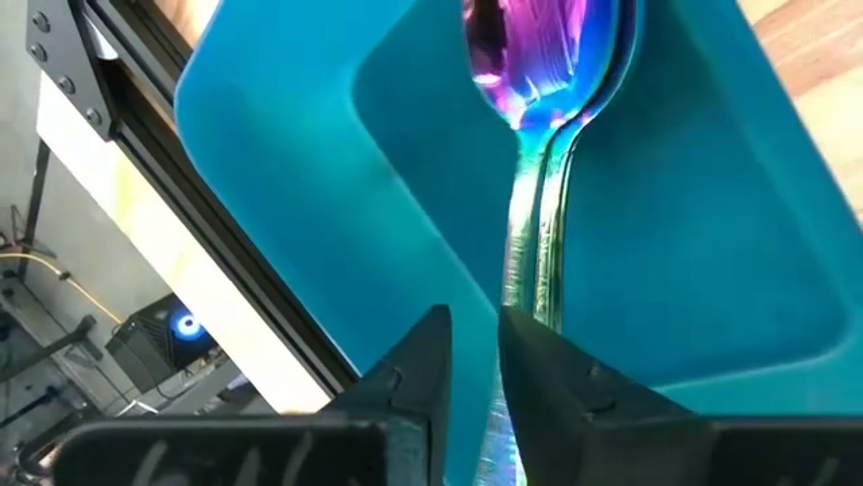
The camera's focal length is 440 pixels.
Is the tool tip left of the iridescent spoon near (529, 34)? yes
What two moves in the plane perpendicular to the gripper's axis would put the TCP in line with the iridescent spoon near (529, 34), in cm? right by 1.2 centimeters, up by 6.8 centimeters
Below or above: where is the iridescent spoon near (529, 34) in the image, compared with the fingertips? above
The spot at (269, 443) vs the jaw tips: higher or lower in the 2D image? lower
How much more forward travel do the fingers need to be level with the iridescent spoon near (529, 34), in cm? 1.9 centimeters
